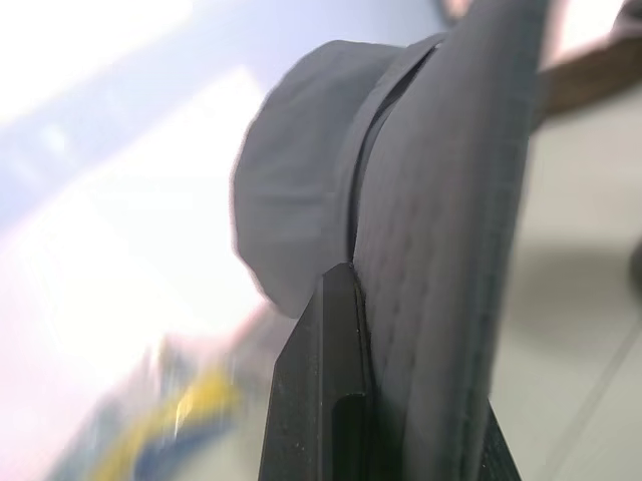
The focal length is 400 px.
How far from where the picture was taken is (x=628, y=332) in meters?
0.30

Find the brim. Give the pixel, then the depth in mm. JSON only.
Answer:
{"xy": [450, 251], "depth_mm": 62}

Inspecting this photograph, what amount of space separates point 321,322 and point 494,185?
0.04 m

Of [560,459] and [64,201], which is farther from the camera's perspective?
[64,201]

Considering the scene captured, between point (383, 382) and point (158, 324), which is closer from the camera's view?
point (383, 382)

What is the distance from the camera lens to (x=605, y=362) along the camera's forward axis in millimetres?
293

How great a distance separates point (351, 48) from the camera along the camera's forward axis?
0.598 ft

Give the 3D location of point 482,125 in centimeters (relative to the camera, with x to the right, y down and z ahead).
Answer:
(2.5, -1.8, 6.1)

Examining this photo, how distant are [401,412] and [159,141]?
0.65m

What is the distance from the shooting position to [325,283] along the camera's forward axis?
3.17 inches

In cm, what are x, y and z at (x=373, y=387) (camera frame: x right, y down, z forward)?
(0.8, 2.4, 6.4)

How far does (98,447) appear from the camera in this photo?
1.488ft

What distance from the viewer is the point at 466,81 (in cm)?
6.4

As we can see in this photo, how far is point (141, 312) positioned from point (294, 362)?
0.65m

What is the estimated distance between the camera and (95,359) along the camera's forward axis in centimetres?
61.6

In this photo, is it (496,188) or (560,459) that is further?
(560,459)

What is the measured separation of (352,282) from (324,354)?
2.2cm

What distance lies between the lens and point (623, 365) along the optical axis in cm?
28.5
